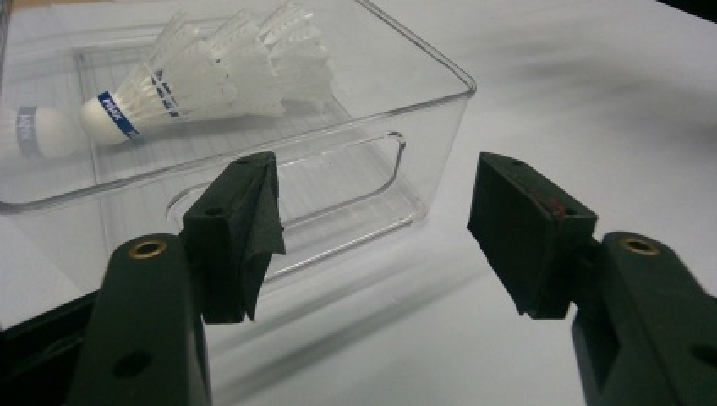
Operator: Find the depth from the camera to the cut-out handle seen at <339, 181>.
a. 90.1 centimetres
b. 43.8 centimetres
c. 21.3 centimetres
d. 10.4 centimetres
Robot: c.
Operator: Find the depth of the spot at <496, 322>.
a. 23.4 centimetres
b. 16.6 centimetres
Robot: b.
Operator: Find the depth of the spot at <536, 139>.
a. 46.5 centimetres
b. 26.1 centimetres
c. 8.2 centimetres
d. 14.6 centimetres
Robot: b.
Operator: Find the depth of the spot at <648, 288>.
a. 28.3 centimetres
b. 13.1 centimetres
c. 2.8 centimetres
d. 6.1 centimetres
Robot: d.
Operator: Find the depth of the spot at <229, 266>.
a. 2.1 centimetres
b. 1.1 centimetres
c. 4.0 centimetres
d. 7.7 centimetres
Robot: d.
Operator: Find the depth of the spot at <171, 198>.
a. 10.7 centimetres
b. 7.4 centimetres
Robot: a.
